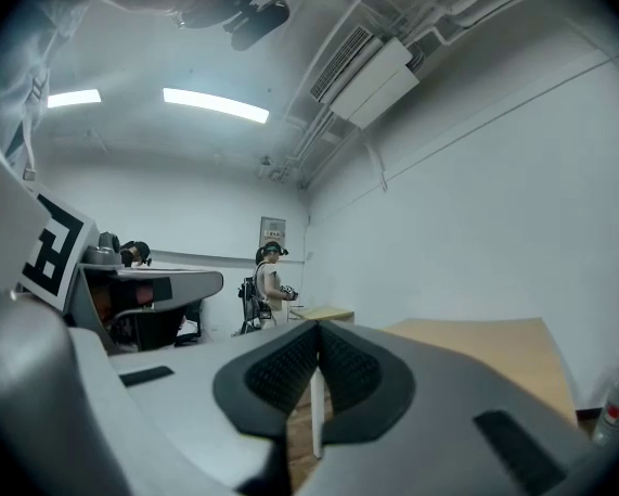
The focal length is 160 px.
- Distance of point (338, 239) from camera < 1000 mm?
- no
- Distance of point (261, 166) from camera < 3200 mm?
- yes
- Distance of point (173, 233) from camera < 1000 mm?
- no
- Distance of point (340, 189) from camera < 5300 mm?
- yes
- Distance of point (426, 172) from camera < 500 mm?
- no
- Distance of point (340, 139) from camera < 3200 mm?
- yes
